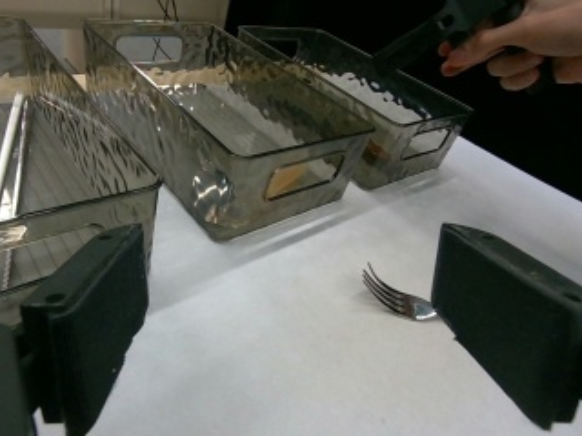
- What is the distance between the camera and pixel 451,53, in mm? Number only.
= 350
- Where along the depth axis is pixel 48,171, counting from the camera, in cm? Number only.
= 29.5
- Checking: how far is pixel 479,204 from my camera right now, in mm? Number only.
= 455
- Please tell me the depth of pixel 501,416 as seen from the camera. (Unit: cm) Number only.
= 24.6
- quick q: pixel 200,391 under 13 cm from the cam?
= no
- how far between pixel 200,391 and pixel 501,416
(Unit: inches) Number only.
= 7.1
